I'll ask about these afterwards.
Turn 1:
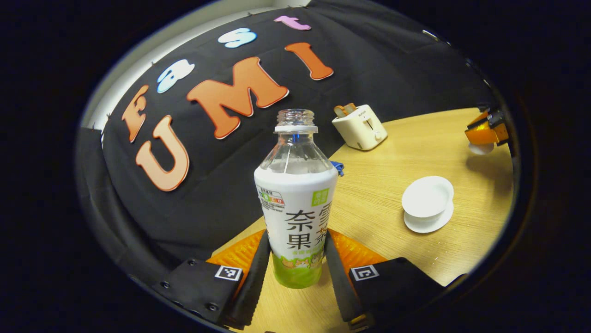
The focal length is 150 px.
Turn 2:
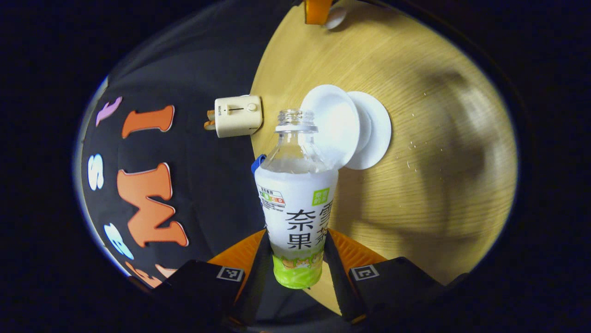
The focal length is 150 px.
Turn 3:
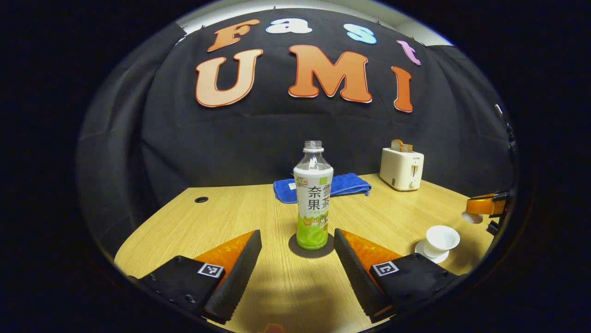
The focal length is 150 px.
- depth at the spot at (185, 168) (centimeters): 51.3
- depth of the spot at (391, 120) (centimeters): 58.0
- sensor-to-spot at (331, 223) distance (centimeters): 33.1
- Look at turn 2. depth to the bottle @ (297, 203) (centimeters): 8.1
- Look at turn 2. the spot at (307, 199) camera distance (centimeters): 8.1
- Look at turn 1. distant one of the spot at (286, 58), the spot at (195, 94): spot at (286, 58)
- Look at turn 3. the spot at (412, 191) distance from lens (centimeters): 45.5
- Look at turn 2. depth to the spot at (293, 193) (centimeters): 7.9
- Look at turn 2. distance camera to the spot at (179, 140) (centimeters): 47.4
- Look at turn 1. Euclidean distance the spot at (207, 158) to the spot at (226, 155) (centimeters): 8.2
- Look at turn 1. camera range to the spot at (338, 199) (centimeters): 38.6
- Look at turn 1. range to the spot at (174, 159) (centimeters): 45.8
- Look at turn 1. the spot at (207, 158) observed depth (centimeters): 50.9
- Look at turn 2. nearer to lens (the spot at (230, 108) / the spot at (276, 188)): spot at (276, 188)
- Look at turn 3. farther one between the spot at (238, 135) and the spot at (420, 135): spot at (420, 135)
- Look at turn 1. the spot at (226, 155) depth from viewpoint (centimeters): 53.3
